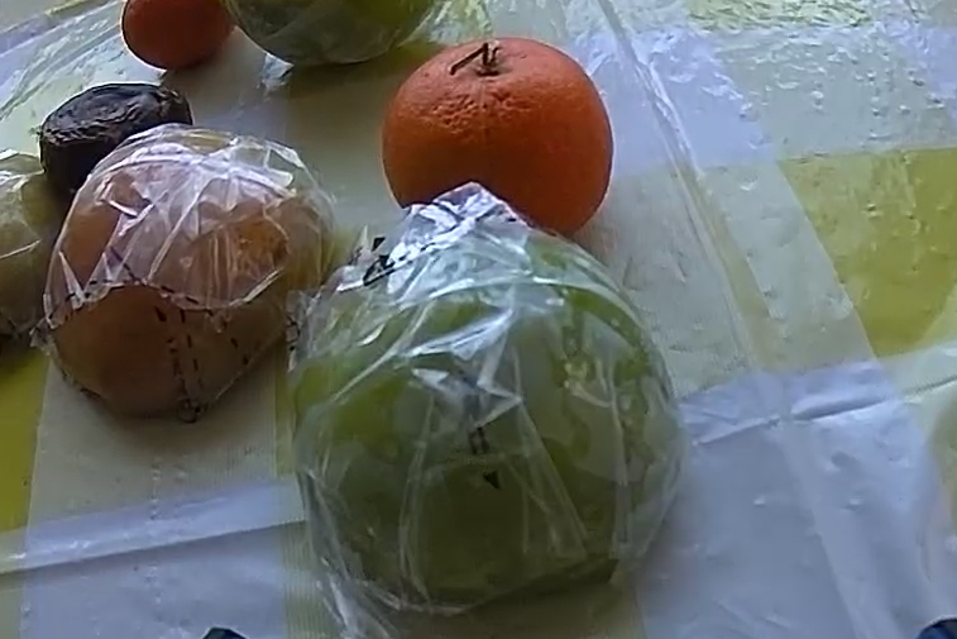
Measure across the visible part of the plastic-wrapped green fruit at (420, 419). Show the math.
Physical size ≈ 5.6 cm
Edge pixels: (293, 462), (652, 344)
Size in pixels = √((652 - 293)² + (462 - 344)²) = 378 px
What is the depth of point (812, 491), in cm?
12.8
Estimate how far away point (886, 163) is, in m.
0.170
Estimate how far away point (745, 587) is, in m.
0.120
